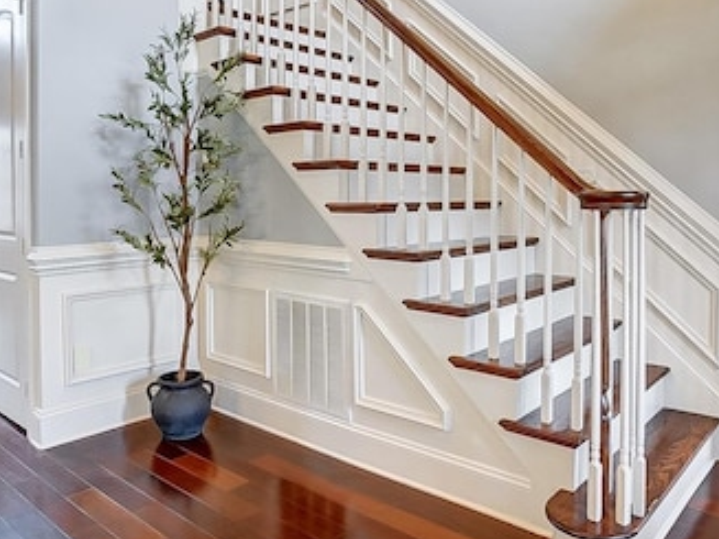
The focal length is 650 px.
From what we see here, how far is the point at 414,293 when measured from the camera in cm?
253

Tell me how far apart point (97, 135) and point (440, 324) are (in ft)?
6.37

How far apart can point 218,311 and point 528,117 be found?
1.91m

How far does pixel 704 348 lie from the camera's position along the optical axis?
2.79 m

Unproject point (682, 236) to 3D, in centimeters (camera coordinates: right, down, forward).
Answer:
(144, -15, 278)

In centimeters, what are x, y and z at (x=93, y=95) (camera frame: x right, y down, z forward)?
(-127, -85, 315)

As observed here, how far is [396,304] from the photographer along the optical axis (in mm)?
2611

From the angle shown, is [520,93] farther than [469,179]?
Yes

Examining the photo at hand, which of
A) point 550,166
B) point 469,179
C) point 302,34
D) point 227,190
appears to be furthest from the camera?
point 302,34

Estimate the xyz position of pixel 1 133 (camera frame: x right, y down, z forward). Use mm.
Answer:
(-1815, -711, 3392)

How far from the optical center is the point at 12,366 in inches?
137

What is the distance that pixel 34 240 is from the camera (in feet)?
10.2

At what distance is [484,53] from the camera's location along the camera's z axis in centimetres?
328

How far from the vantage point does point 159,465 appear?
9.65ft

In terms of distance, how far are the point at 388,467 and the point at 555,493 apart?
782 mm

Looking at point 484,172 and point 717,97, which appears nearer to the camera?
point 717,97

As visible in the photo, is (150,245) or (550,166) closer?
(550,166)

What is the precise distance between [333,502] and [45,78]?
2.24 meters

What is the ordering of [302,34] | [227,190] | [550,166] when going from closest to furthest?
[550,166] → [227,190] → [302,34]

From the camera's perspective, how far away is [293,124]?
2960 millimetres

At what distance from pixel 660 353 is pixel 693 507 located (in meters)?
0.72

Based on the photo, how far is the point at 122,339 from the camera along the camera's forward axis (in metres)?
3.41

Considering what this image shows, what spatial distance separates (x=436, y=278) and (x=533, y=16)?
1.55m
